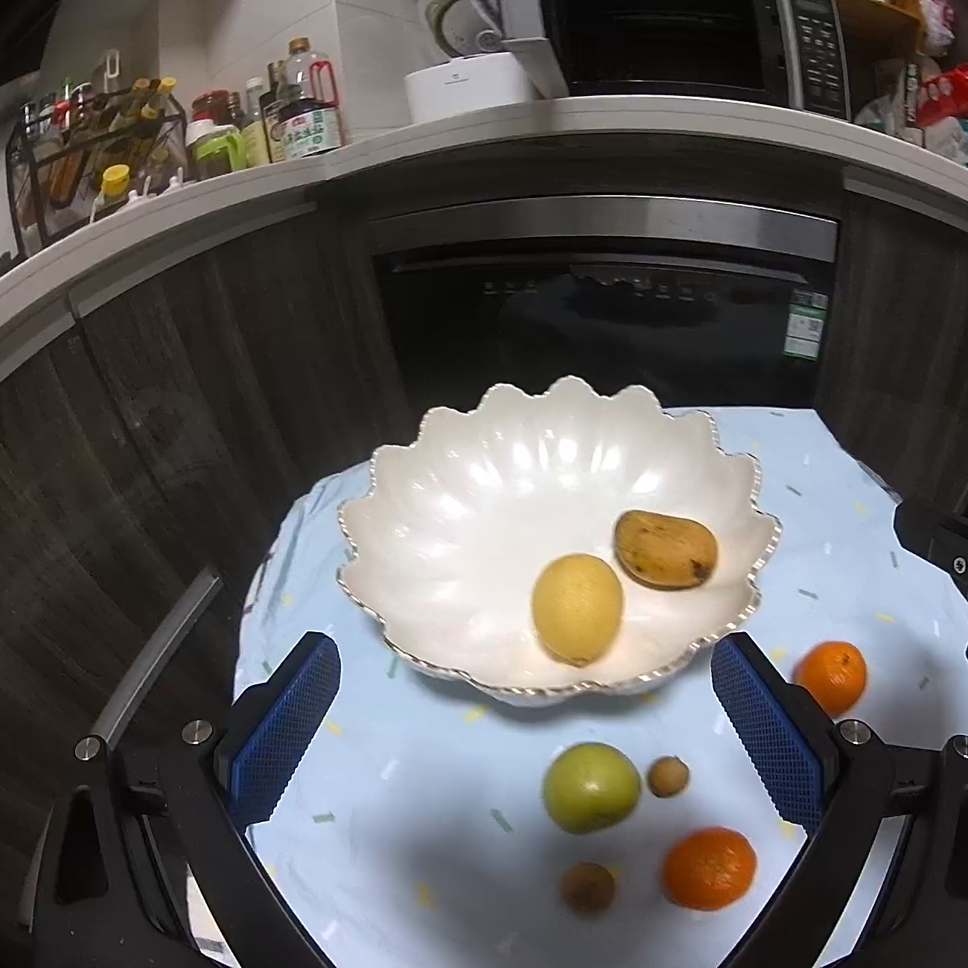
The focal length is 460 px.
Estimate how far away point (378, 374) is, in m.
0.67
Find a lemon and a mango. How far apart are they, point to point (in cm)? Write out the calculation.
Lemon: at (576, 607), depth ≈ 24.1 cm
Mango: at (666, 549), depth ≈ 27.9 cm
Offset across the image ≈ 6.7 cm
Depth offset = 27.9 - 24.1 = 3.8 cm
Distance = √(offset across the image² + depth offset²) = √(6.7² + 3.8²) = 7.7 cm
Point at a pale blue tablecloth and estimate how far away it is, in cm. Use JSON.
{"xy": [867, 522], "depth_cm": 30.9}
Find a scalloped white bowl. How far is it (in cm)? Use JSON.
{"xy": [457, 522], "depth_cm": 35.6}
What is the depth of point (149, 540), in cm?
34.8
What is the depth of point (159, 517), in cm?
35.9
